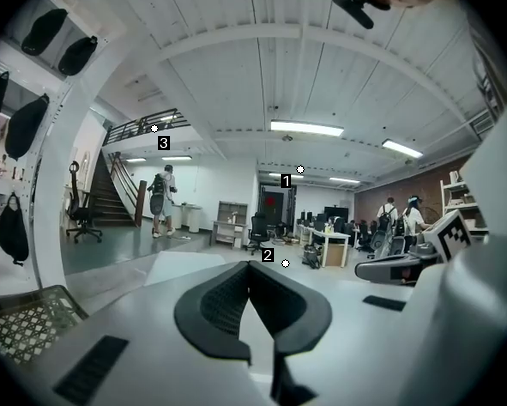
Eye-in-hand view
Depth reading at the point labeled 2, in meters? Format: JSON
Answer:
{"answer_m": 2.78}
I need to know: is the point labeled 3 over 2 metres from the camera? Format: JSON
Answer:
{"answer": true}
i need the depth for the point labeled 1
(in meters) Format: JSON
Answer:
{"answer_m": 4.61}
